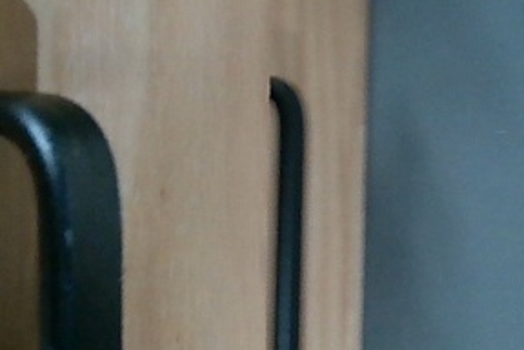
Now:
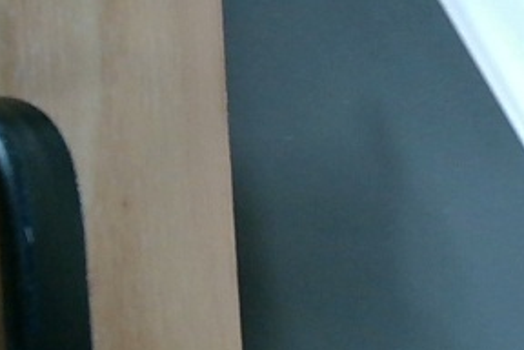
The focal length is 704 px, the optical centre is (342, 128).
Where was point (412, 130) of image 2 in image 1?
out of view
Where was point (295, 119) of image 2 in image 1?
[517, 112]
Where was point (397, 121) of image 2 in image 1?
out of view
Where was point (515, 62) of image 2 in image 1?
out of view
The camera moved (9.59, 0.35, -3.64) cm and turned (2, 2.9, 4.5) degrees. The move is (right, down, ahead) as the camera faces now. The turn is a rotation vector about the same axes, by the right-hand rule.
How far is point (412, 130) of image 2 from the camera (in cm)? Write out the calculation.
Same point in image 1: out of view, so can't triangulate
Estimated depth ≈ 36.8 cm
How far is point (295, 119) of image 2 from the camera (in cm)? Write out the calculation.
Same point in image 1: (517, 112)
Lens distortion: small
With the camera's turn undone = (517, 112) rotated by (-2, -2.9, -4.5) degrees = (479, 124)
Disparity in x = 479 - 295 = 184 px
Pixels from centre = 479 - 342 = 137 px
Depth = (focal length * move right - pixels from centre * move ahead) / disparity = (704 * 9.59 - 137 * (-3.64)) / 184 = (6751.36 - (-498.68)) / 184 = 7250.04 / 184 = 39.4 cm
